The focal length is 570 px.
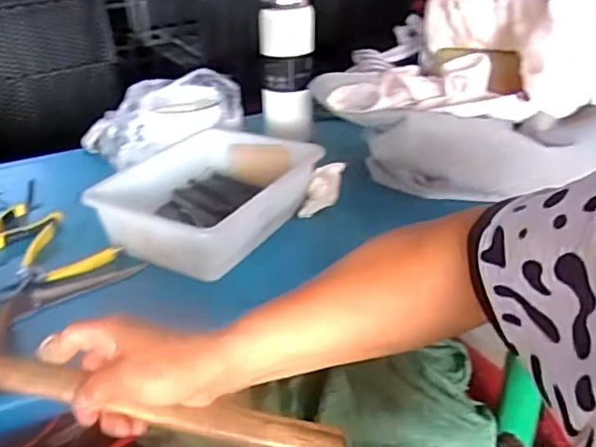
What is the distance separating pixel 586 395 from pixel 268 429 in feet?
0.662

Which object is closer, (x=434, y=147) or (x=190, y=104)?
(x=434, y=147)

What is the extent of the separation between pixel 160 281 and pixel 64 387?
0.259m

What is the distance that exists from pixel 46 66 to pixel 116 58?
0.842 feet

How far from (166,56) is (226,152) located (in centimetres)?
109.9

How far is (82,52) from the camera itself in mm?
1887

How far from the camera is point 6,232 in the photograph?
2.313 ft

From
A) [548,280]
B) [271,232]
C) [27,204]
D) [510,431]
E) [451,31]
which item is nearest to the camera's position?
[548,280]

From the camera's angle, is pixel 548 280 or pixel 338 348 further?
pixel 338 348

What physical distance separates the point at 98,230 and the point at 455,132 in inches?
19.08

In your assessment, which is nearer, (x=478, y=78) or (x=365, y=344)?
(x=365, y=344)

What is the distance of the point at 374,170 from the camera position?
831 millimetres

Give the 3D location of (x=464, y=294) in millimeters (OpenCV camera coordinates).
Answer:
(101, 44, 382)

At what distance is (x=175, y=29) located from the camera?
1914 mm

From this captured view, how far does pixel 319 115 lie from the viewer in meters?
1.096

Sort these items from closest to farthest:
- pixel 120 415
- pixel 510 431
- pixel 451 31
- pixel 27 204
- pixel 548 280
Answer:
1. pixel 548 280
2. pixel 120 415
3. pixel 27 204
4. pixel 451 31
5. pixel 510 431

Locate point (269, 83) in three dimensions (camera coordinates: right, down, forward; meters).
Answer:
(-0.051, -0.239, 0.968)

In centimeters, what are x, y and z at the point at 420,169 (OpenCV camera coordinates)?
(15.7, -7.4, 79.6)

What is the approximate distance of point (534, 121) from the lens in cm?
81.9

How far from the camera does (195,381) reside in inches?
14.53

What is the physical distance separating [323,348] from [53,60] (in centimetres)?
174.7

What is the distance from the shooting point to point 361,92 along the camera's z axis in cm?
85.3

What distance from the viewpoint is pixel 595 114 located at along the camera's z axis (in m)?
0.817
